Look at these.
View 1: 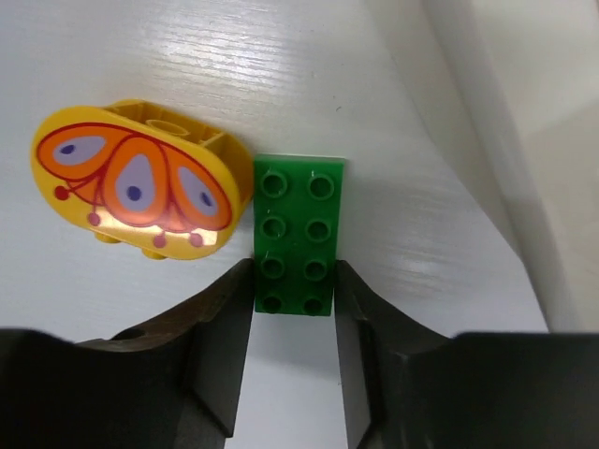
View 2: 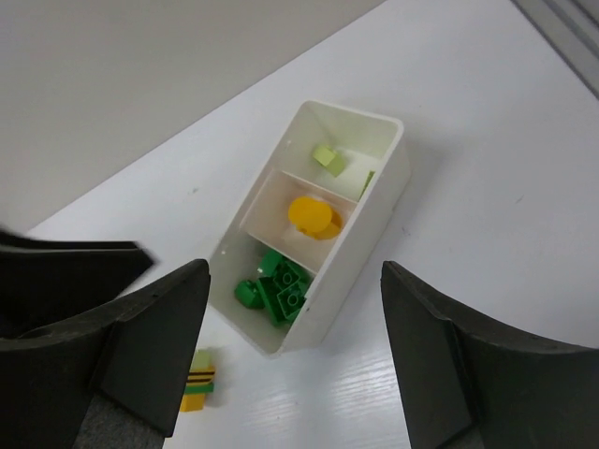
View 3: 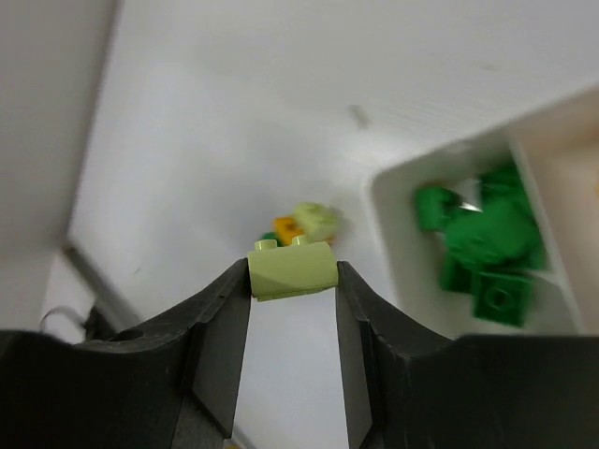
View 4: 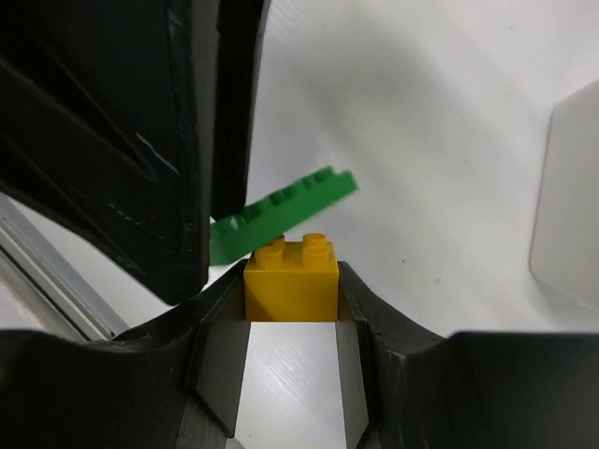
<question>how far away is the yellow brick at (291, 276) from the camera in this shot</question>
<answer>~118 mm</answer>
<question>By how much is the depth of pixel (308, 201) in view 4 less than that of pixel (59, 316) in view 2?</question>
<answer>84 mm</answer>
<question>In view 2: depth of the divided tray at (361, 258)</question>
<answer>~415 mm</answer>
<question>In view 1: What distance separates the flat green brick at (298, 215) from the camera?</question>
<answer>~133 mm</answer>
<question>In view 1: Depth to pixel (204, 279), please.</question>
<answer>~153 mm</answer>
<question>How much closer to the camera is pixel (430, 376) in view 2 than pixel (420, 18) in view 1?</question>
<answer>25 mm</answer>
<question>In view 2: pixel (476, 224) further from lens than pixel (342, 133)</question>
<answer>nope</answer>
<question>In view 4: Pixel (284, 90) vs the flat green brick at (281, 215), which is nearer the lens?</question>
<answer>the flat green brick at (281, 215)</answer>
